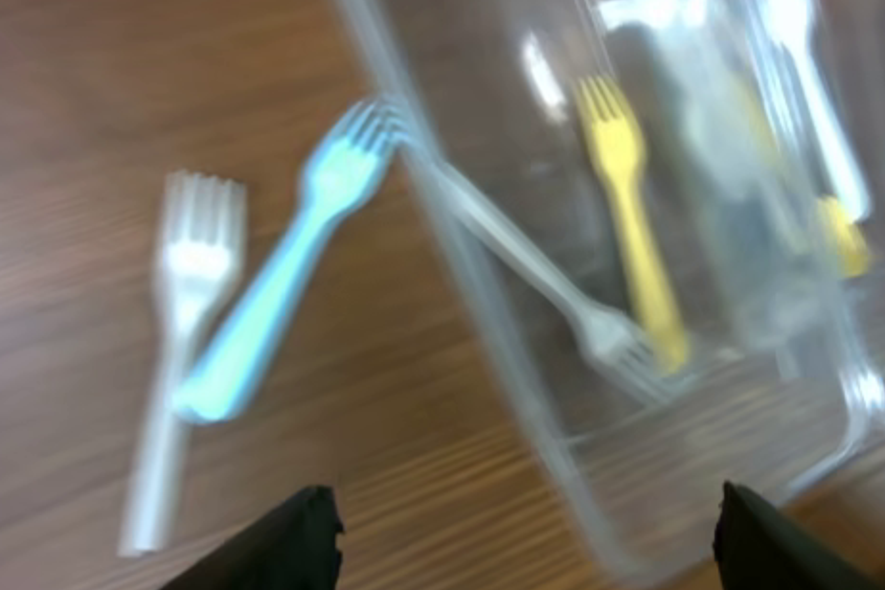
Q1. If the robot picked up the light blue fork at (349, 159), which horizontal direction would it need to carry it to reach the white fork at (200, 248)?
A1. left

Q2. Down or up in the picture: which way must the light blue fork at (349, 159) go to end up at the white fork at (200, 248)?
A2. down

